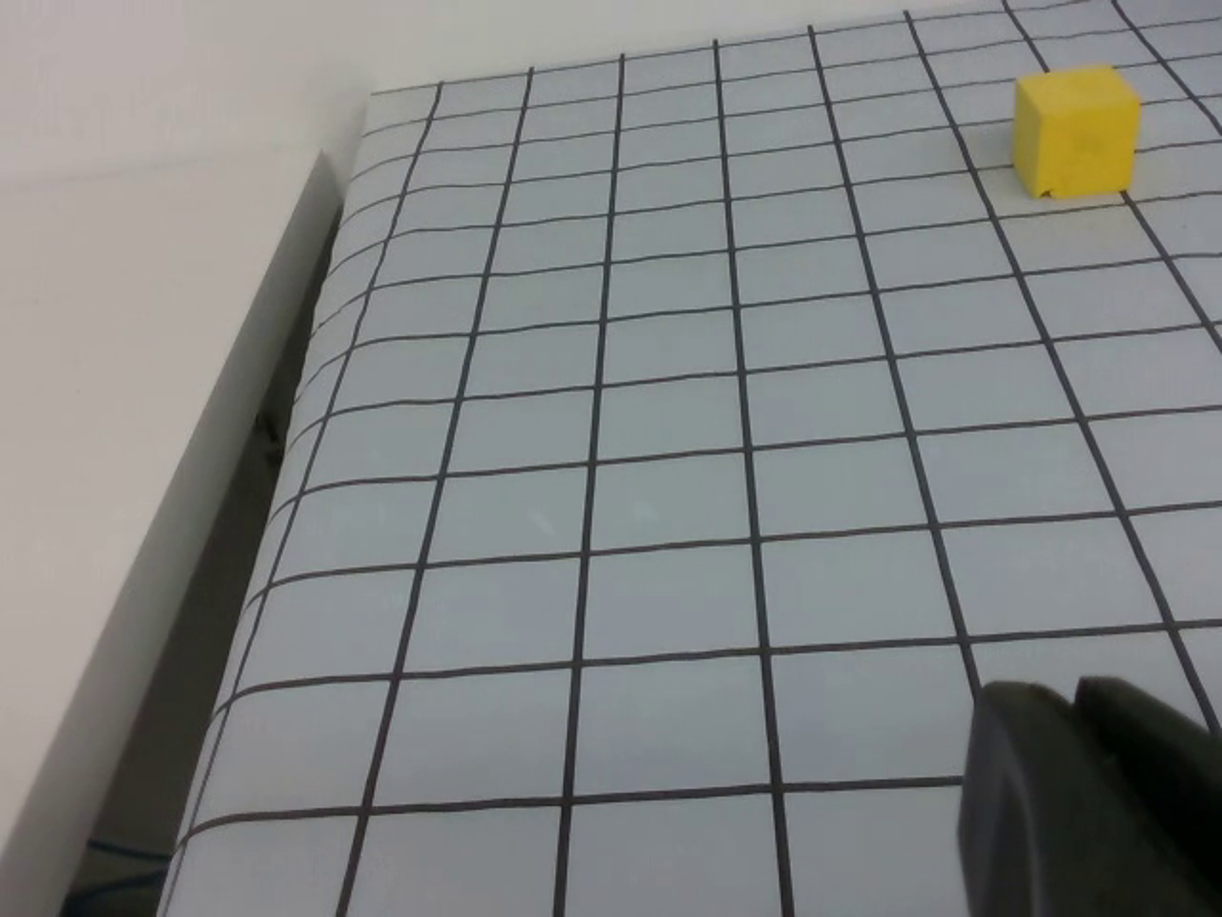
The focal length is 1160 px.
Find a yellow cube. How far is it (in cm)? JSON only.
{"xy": [1074, 130], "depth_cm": 42.7}
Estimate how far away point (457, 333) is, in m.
0.431
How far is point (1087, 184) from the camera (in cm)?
44.0
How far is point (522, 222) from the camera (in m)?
0.492
